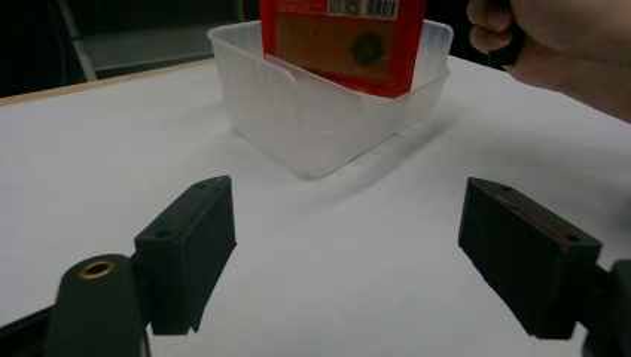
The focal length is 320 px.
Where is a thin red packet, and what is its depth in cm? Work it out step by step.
Position in the image: (347, 39)
Edges: (264, 49), (417, 49)
Size in pixels = 417 − 264 = 153 px
Physical size ≈ 14.7 cm
Distance = focal length × physical size / size in pixels = 320 × 14.7 / 153 = 30.7 cm
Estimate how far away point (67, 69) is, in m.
1.439
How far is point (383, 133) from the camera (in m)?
0.313
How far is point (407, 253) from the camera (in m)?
0.221
